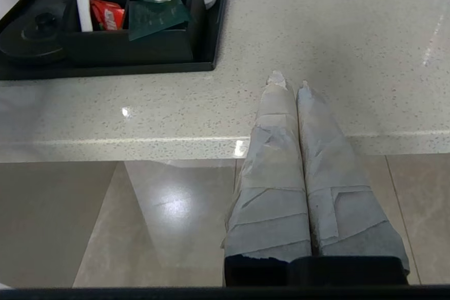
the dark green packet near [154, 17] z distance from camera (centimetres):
37
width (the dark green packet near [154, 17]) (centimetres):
3
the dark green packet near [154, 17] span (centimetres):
6
